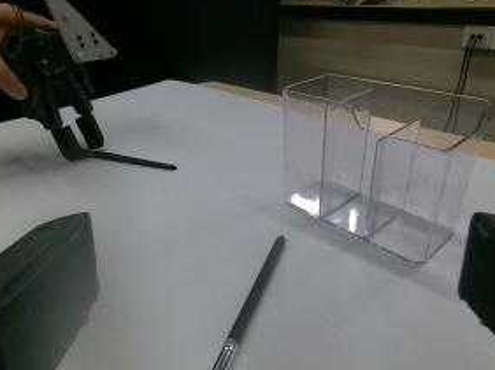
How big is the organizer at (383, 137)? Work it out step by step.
Actual span ~ 13.0 cm
Opposite edges: (285, 152), (467, 183)
Span in the image = sqrt((467 - 285)**2 + (183 - 152)**2) = 185 px
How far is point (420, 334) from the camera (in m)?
0.209
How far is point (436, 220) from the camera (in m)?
0.239
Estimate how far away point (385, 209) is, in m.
0.257
